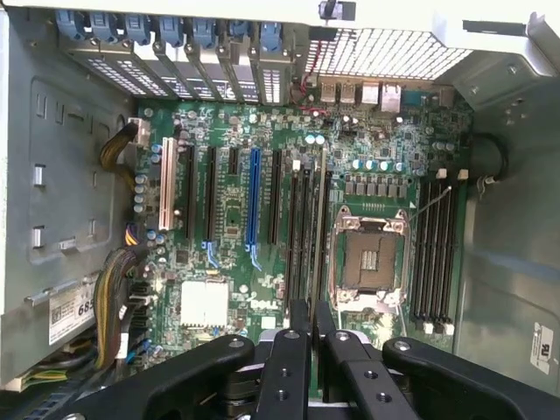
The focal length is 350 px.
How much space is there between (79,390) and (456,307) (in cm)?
35.2

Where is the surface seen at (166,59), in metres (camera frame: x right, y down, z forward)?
(-0.075, -0.104, 0.229)

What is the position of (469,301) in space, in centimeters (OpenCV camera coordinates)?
(18.1, 8.3, 32.5)

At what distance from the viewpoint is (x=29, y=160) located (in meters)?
0.202

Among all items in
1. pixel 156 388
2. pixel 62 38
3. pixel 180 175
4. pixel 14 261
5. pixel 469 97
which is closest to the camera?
pixel 156 388

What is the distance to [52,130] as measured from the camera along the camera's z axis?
220mm

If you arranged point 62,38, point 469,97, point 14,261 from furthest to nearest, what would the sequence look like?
point 469,97 → point 62,38 → point 14,261

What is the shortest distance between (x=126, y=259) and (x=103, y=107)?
12.6cm

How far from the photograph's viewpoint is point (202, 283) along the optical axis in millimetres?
331

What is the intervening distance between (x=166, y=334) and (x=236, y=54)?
0.262 m

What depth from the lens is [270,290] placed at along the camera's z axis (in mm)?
336

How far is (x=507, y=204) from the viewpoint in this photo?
0.281m

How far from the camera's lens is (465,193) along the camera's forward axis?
33.4cm

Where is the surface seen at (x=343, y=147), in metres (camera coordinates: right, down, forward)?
(0.061, -0.064, 0.330)

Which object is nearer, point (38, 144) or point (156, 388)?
point (156, 388)

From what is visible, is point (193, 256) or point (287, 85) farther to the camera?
point (193, 256)

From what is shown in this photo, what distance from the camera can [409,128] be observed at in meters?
0.329

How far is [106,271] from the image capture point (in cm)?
25.1

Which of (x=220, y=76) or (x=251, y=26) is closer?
(x=251, y=26)

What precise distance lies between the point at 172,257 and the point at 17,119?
0.176 metres

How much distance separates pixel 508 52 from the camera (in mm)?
199

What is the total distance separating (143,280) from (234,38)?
0.768 feet

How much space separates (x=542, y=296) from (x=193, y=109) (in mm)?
321
